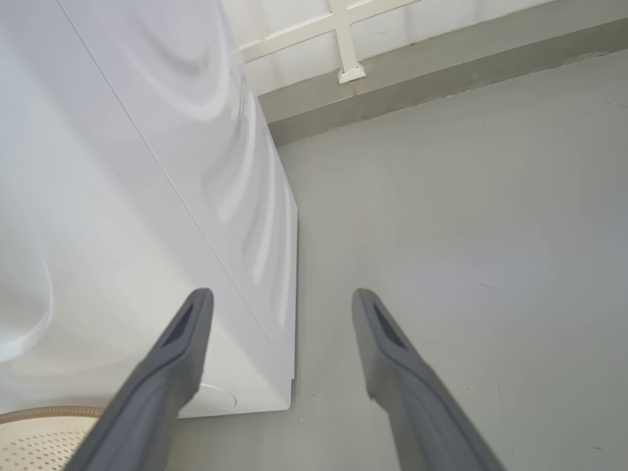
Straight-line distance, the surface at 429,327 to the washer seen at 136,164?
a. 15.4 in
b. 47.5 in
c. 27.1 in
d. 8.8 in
a
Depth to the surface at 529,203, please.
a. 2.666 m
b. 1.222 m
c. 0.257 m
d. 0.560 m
d
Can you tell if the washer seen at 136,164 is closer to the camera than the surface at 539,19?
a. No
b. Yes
b
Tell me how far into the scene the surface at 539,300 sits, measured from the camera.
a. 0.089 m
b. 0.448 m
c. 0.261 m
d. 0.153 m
b
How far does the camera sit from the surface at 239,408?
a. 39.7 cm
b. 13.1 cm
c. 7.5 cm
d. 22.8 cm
a
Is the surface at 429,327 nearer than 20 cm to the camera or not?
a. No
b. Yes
a
